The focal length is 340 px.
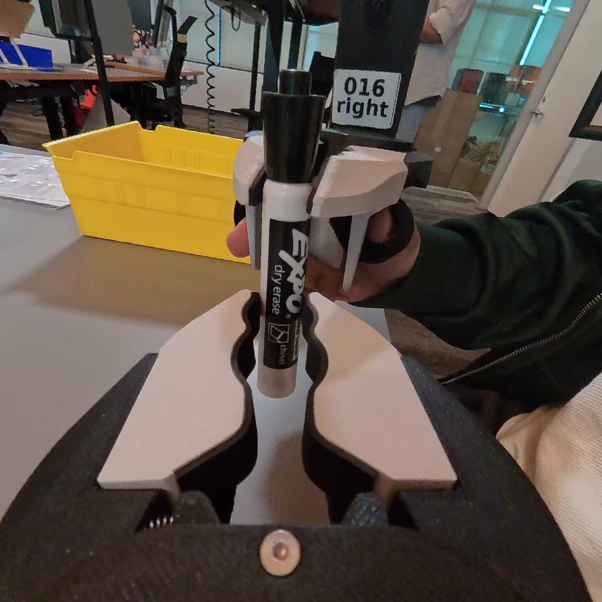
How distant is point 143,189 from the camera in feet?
1.205

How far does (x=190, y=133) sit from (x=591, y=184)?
49.2cm

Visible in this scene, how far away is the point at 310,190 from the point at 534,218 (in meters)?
0.301

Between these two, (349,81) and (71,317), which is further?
(71,317)

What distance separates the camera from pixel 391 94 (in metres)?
0.213

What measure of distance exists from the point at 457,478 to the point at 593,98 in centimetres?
94.9

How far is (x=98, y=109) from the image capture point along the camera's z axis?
282.3 cm

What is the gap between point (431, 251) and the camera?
0.291 meters

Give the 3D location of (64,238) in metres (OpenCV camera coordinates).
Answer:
(-0.286, -0.073, 0.402)

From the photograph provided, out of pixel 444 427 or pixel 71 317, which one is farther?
pixel 71 317

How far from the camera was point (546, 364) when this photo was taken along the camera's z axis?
1.040 feet

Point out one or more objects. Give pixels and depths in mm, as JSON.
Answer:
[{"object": "light shirt", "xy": [446, 17], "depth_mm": 1779}, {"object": "yellow bin", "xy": [144, 179], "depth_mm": 359}]

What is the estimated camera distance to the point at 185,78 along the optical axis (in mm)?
4248

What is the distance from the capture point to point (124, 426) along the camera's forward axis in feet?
0.233

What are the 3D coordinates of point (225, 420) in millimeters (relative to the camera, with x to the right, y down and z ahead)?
(-17, 27, 73)

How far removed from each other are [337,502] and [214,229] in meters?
0.308

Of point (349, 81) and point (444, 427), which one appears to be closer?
point (444, 427)

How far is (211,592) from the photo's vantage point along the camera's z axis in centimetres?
4.3
